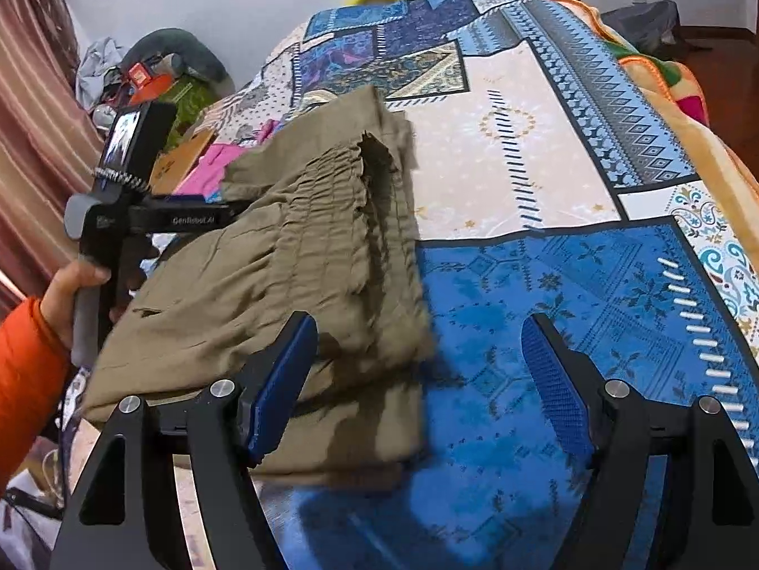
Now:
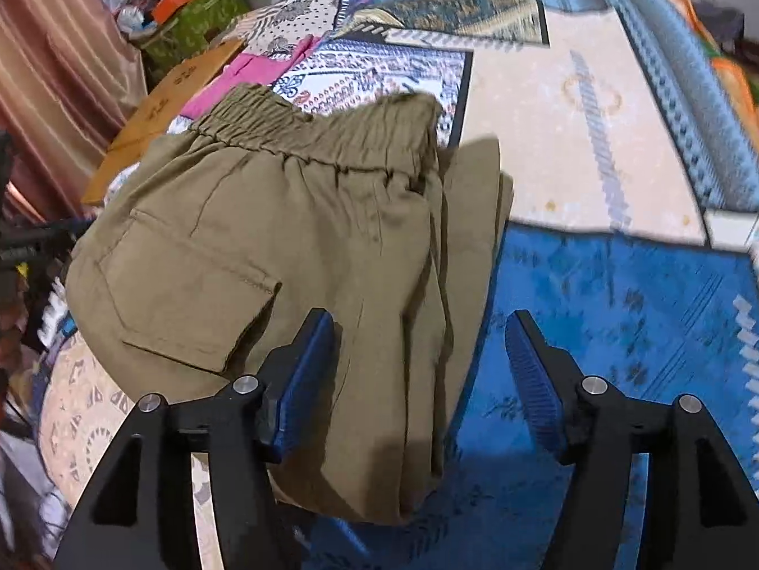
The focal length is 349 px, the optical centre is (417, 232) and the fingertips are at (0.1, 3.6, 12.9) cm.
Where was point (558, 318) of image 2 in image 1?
[480, 308]
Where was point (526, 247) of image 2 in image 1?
[450, 260]
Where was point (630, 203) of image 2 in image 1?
[542, 205]
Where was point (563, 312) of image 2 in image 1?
[485, 303]
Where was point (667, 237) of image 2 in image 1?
[580, 224]
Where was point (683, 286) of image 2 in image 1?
[601, 260]
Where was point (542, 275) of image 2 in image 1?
[464, 278]
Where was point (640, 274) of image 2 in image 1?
[555, 259]
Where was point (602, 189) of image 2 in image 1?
[515, 200]
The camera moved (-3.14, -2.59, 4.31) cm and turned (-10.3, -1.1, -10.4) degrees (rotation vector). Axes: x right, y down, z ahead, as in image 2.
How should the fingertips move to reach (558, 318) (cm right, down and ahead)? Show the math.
Same point in image 1: (480, 308)
Lens distortion: too large to triangulate
Depth ~ 14.8 cm
Right of the camera ~ 6.5 cm
Down from the camera ~ 3.9 cm
Offset = (right, down, depth) - fingertips = (6.5, 3.9, 14.8) - (0.1, 3.6, 12.9) = (6.4, 0.3, 1.9) cm
Would the fingertips close on that exact spot? no
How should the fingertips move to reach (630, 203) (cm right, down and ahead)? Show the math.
Same point in image 1: (542, 205)
Lens distortion: too large to triangulate
Depth ~ 18.2 cm
Right of the camera ~ 12.9 cm
Down from the camera ~ -1.8 cm
Offset = (right, down, depth) - fingertips = (12.9, -1.8, 18.2) - (0.1, 3.6, 12.9) = (12.8, -5.4, 5.3) cm
Would the fingertips close on that exact spot? no
